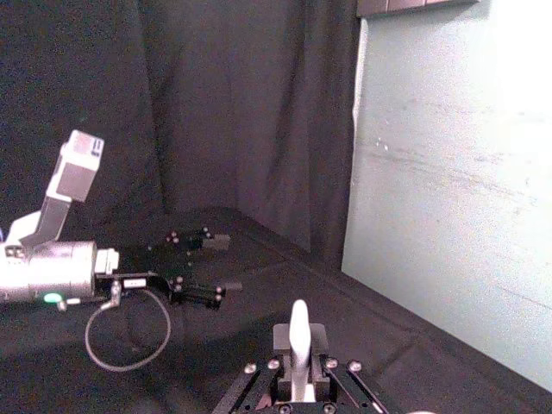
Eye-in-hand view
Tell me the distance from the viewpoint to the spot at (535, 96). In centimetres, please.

58.7 centimetres.

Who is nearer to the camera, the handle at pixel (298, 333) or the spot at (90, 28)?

The handle at pixel (298, 333).

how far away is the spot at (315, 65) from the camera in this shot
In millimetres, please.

833 millimetres.

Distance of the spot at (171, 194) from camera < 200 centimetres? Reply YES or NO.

YES.

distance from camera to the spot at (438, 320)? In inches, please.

31.8 inches.

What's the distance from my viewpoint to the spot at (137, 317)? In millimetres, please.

476 millimetres.

